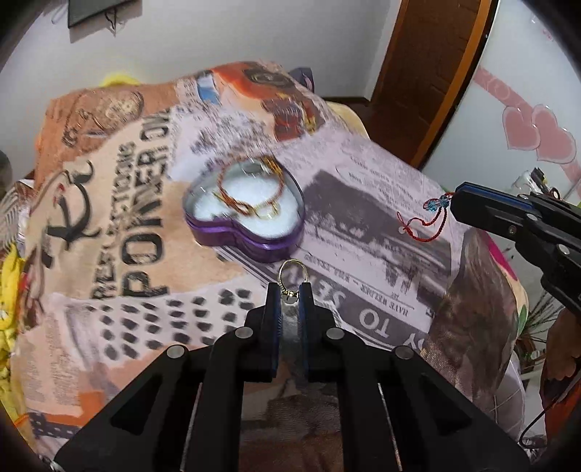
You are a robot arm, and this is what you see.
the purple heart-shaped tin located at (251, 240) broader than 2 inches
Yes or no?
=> yes
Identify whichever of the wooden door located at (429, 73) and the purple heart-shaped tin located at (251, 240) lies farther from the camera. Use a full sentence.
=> In terms of distance to the camera, between the wooden door located at (429, 73) and the purple heart-shaped tin located at (251, 240) the larger belongs to the wooden door.
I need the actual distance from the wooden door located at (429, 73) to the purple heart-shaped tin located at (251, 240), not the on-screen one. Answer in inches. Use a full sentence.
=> The distance of the wooden door located at (429, 73) from the purple heart-shaped tin located at (251, 240) is about 77 inches.
